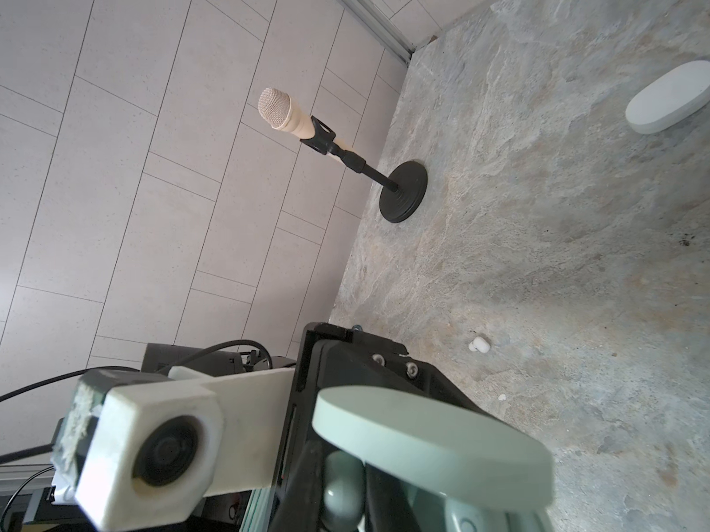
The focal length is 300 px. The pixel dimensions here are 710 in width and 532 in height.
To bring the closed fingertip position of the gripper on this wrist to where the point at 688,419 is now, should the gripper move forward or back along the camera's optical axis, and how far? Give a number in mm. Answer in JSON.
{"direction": "forward", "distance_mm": 158}

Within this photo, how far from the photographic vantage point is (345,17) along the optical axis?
2.315ft

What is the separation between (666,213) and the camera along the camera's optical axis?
299 mm

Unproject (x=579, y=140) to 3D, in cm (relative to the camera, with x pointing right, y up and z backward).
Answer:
(26.6, 13.9, -37.9)

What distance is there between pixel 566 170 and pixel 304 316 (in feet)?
1.933

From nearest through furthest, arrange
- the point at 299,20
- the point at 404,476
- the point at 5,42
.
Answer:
1. the point at 404,476
2. the point at 5,42
3. the point at 299,20

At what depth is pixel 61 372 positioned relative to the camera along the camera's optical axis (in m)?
0.518

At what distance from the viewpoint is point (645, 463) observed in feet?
0.855

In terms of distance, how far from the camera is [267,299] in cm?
70.4

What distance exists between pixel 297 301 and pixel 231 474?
632 mm

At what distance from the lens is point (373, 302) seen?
601 millimetres

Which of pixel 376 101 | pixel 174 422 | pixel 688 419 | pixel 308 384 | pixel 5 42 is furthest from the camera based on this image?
pixel 376 101

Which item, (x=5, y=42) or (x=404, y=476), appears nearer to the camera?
(x=404, y=476)

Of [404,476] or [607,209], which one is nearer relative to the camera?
[404,476]

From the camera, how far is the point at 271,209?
2.230ft

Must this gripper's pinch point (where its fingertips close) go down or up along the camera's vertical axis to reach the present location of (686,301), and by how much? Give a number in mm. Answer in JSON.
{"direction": "up", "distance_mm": 26}

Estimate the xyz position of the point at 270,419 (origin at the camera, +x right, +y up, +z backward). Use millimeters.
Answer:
(-41, -69, -137)

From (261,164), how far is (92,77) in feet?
0.978

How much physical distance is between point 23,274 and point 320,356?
0.647m

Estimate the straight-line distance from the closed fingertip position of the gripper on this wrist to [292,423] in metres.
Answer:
0.054

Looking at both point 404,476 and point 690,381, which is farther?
point 690,381

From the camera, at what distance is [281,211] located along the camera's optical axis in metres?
0.692

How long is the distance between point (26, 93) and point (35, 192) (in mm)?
141

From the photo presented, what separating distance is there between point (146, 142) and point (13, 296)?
33.3 centimetres

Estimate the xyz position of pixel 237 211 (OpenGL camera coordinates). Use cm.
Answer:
(-25.9, 10.9, -64.2)

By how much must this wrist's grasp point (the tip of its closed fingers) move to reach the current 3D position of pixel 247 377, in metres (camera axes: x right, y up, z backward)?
(-0.044, 0.009, -0.037)

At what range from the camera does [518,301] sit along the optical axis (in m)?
0.382
